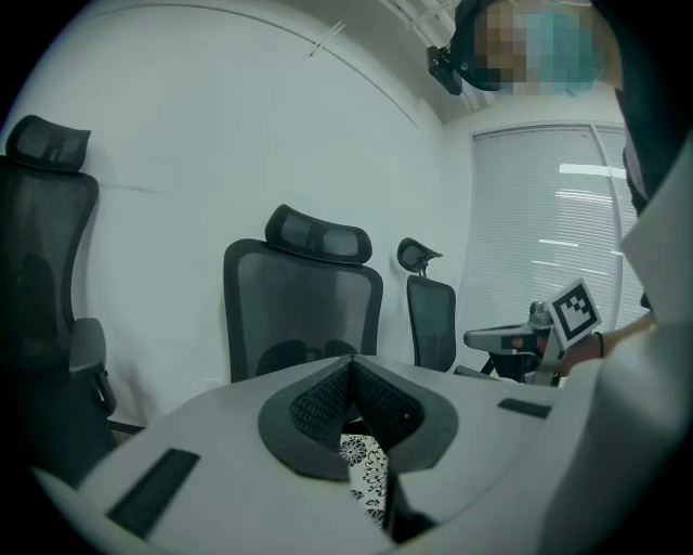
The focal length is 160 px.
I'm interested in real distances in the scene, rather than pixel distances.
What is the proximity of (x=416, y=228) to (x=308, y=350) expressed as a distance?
0.98 metres

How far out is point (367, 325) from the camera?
0.54 meters

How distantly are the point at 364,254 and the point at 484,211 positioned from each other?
1.09m

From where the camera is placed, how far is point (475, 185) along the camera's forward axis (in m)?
0.99

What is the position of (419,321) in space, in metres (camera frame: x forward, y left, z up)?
(0.673, -0.312, -0.196)

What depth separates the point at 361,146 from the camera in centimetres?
69.3

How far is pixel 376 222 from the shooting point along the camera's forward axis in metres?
0.82

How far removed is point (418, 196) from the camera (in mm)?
1003

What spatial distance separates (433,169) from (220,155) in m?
1.38

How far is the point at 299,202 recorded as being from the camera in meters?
0.58

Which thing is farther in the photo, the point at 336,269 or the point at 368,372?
the point at 336,269

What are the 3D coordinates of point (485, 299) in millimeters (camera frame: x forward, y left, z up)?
(913, -926, -156)

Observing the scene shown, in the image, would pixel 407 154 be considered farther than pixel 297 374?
Yes

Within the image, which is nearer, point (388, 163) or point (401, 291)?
point (388, 163)

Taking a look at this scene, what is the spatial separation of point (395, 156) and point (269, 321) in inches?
42.12

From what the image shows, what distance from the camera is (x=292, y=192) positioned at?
1.820 ft

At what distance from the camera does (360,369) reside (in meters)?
0.09
